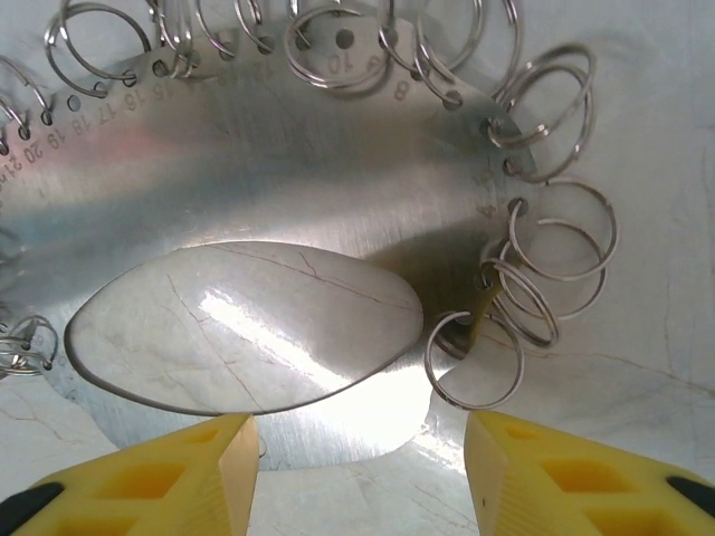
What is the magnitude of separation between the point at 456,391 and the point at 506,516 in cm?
4.4

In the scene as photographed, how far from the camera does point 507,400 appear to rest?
10.9cm

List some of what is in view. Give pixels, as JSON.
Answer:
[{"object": "keyring", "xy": [318, 79]}]

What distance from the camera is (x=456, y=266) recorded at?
106 mm

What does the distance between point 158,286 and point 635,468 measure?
121 millimetres

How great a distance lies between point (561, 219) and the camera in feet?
0.322

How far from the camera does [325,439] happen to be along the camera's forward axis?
0.125 metres

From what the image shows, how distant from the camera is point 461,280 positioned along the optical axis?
106 millimetres

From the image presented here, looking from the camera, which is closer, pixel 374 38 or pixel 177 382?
pixel 374 38

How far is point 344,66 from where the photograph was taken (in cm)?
10.3

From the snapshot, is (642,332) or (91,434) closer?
(642,332)

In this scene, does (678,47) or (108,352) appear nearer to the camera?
(678,47)

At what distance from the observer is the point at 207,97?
0.370 ft

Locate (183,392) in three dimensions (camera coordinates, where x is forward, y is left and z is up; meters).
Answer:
(0.134, 0.052, -0.038)

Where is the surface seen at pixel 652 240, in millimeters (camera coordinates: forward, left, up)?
(94, -65, 6)

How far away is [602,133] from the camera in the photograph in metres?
0.093

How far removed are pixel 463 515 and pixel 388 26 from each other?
0.126m

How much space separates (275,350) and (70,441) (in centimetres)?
8.9
